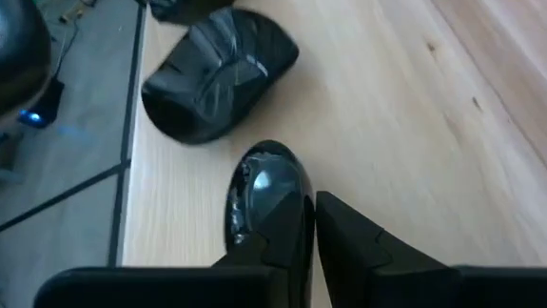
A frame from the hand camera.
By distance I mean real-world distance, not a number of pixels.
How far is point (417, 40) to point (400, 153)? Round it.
13 cm

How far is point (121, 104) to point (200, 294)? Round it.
266 cm

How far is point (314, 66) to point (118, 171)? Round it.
216 cm

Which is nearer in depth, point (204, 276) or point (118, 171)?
point (204, 276)

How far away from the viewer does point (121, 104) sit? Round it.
239 cm

